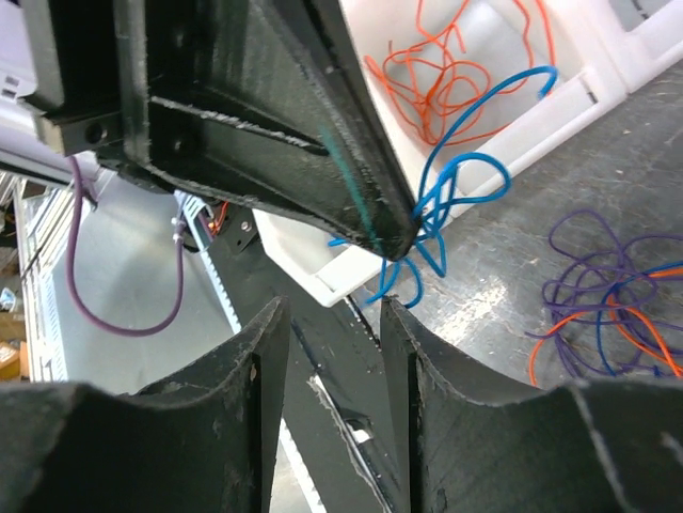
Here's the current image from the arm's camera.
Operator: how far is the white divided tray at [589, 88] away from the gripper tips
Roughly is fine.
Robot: 20 cm.
